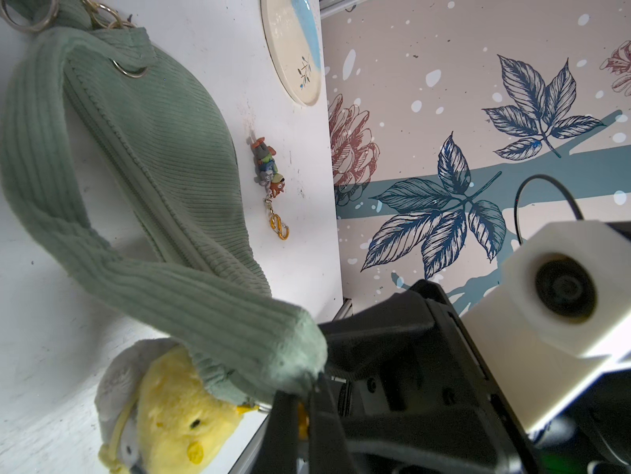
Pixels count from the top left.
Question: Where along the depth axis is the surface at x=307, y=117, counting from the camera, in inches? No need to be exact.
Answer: The depth is 21 in.

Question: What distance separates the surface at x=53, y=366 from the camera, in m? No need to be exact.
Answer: Its depth is about 0.16 m.

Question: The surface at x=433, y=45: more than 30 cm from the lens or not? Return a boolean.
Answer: true

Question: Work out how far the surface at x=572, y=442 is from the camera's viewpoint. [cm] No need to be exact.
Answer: The camera is 18 cm from the surface at x=572, y=442.

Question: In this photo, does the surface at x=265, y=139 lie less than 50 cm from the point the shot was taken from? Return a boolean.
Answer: true

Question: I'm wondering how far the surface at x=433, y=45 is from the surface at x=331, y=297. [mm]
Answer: The distance is about 580 mm.

